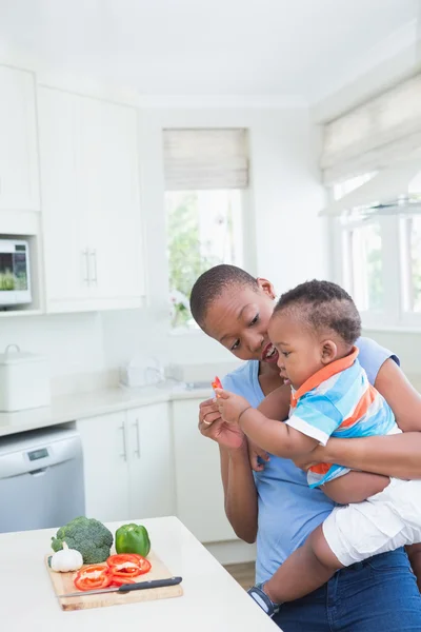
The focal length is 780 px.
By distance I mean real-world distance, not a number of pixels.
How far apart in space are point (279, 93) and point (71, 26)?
65.4 inches

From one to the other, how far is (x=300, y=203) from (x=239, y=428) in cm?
344

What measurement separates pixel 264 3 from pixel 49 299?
1686 mm

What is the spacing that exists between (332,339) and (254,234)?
3.38 metres

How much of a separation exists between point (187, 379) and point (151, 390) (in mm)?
437

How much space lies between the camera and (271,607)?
156 centimetres

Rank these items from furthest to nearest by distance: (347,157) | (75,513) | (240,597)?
1. (347,157)
2. (75,513)
3. (240,597)

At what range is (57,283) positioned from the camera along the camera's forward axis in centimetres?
381

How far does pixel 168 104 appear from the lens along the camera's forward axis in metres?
4.70

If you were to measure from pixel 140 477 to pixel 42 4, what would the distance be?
224cm

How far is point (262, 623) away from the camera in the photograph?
120cm

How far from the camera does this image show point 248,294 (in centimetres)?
171

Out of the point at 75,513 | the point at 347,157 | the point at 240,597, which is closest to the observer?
the point at 240,597

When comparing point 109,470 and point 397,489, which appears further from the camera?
point 109,470

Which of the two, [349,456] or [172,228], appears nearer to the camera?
[349,456]

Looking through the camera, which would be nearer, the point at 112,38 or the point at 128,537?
the point at 128,537

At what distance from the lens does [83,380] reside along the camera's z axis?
14.6ft

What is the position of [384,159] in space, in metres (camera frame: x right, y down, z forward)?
(0.93, -0.84, 4.15)

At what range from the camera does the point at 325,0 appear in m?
3.38

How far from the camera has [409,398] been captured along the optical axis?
5.18ft

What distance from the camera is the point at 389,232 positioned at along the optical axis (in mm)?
4340

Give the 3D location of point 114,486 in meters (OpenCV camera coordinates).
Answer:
(-0.47, 0.82, 3.76)

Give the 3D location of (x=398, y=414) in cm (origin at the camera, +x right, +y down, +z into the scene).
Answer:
(38, 20, 157)
